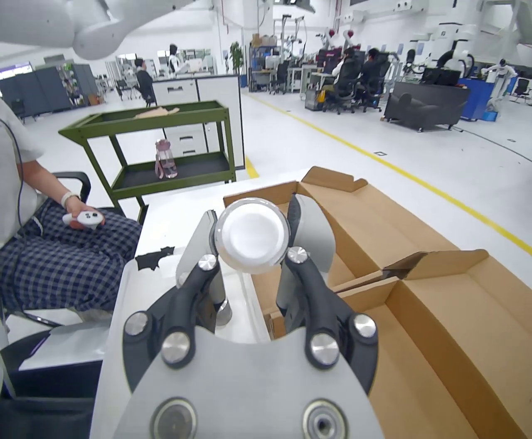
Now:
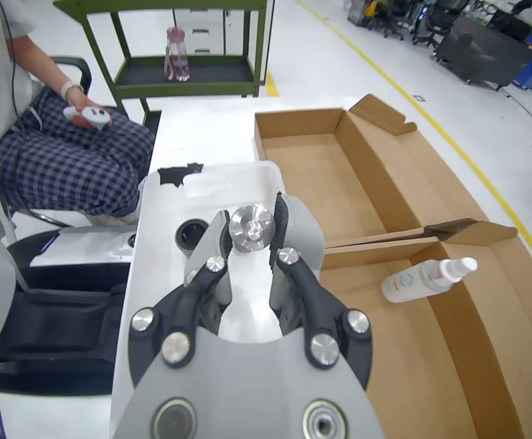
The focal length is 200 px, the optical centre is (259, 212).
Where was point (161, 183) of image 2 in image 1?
[139, 268]
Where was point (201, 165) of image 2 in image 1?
[172, 248]
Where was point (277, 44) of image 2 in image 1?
[252, 136]
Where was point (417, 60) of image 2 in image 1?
[370, 125]
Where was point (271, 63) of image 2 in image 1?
[248, 151]
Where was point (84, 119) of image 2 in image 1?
[79, 223]
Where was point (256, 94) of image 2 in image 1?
[234, 179]
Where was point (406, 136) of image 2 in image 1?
[360, 191]
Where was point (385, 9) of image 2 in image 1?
[332, 94]
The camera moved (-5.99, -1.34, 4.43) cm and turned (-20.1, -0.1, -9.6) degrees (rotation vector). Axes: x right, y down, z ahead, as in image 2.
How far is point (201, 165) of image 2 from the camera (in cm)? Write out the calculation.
Same point in image 1: (172, 248)
Lens distortion: small
Corrected for the turn = (172, 248) rotated by (20.1, 0.1, 9.6) degrees = (173, 162)
Shift in x = 173 - 201 = -28 px
Pixels from centre = 173 - 259 = -86 px
Depth = (focal length · move right - pixels from centre · move ahead) / shift = (200 · (-5.99) - (-86) · 4.43) / (-28) = (-1198 - (-380.98)) / (-28) = -817.02 / (-28) = 29.2 cm
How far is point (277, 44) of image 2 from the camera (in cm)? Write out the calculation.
Same point in image 1: (252, 136)
Lens distortion: too large to triangulate
Estimated depth ≈ 244.2 cm
